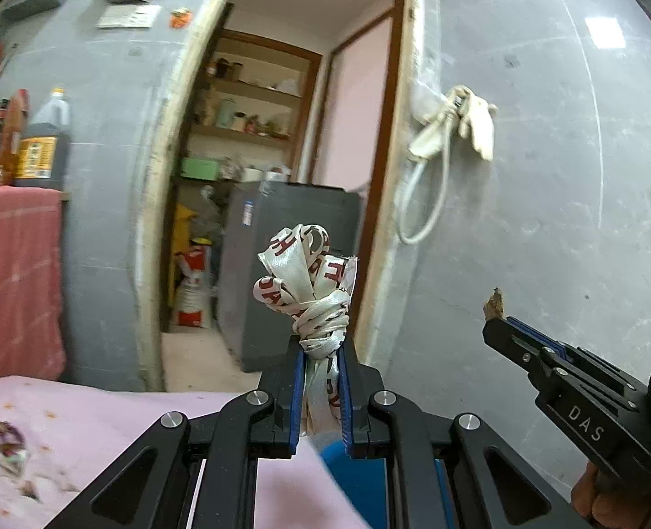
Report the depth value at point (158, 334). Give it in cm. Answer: 67.5
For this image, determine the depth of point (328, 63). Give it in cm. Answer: 175.8
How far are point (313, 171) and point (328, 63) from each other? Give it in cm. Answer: 93.1
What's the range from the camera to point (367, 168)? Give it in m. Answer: 1.293
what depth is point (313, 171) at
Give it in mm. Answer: 1856
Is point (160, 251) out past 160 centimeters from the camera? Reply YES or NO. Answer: NO.
